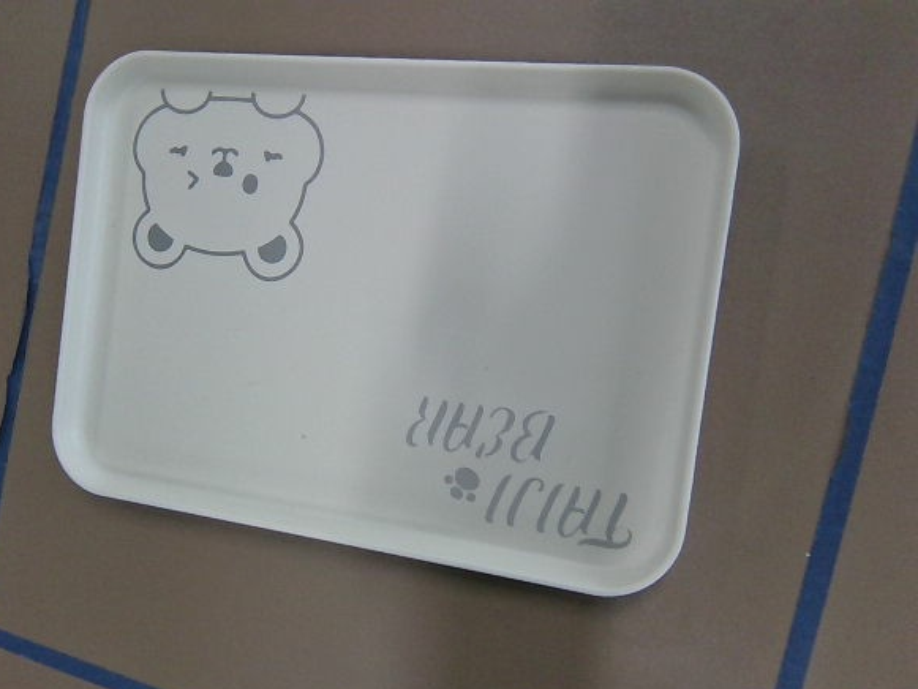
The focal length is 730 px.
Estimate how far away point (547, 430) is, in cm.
32.3
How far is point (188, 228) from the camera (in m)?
0.365
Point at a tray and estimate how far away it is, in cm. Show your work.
Position in the image: (389, 304)
Endpoints: (70, 260), (709, 340)
Apparent size = √((709 - 70)² + (340 - 260)²) = 644 px
Actual size ≈ 30.8 cm
Distance from the camera = focal length × actual size / apparent size = 730 × 30.8 / 644 = 34.9 cm
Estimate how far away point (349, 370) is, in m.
0.346
